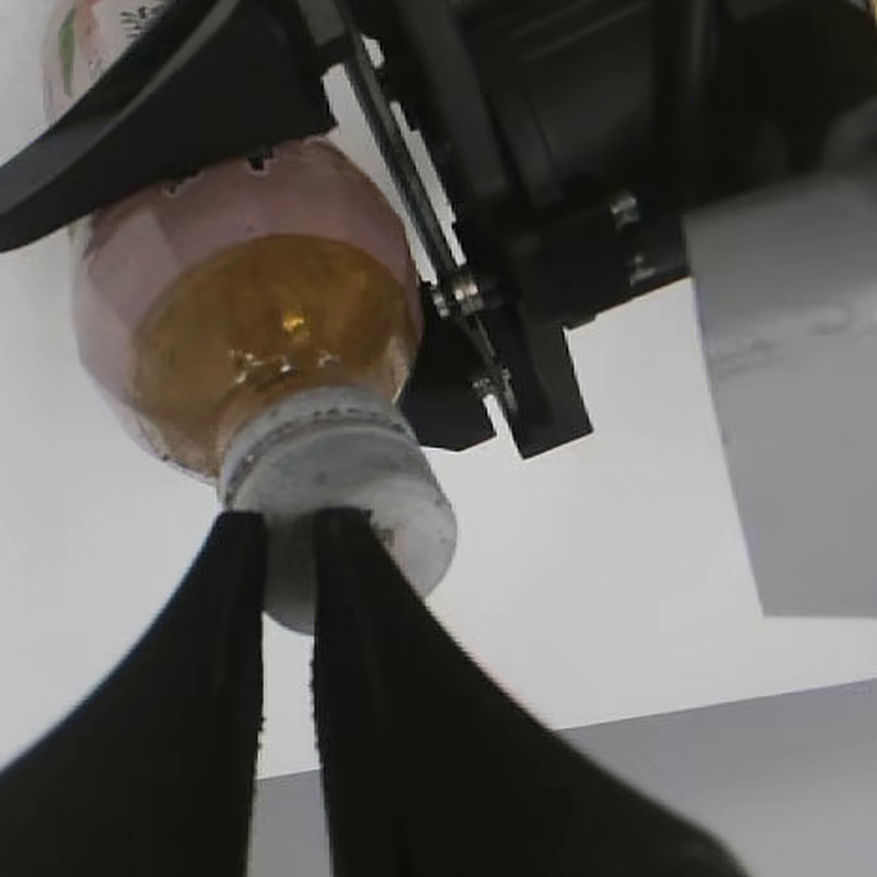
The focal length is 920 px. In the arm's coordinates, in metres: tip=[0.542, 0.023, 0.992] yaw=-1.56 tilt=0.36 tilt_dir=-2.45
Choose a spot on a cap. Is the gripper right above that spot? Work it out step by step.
Cap: at (347, 503)
Going straight down, the gripper lands at: (295, 584)
Gap right in the image ~ 0.007 m
Gap up in the image ~ 0.013 m
Image right, in the arm's axes = (cos(yaw), sin(yaw)) = (cos(-1.56), sin(-1.56)) = (0.011, -1.000)
Image up, in the arm's axes = (-sin(yaw), cos(yaw)) = (1.000, 0.011)
Move = gap right * image right + gap up * image up = 0.007 * (0.011, -1.000) + 0.013 * (1.000, 0.011) = (0.013, -0.007) m
New position = tip + move = (0.542, 0.023) + (0.013, -0.007) = (0.555, 0.016) m
Distance to move = sqrt(0.013**2 + (-0.007)**2) = 0.015 m
Lined up (within 0.02 m)? 0.015 < 0.02, so yes
